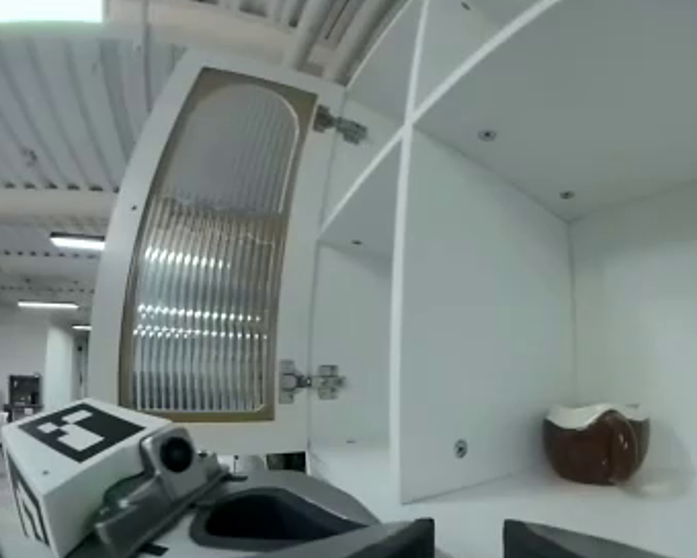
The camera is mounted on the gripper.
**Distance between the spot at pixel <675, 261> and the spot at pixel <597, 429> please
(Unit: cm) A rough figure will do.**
20 cm

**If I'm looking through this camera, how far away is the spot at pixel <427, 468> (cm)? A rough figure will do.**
19 cm

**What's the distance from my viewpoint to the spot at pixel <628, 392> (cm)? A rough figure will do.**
21 cm

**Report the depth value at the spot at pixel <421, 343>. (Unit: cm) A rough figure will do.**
21 cm

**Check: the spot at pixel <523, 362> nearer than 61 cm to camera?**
yes

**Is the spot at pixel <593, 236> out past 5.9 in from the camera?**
yes

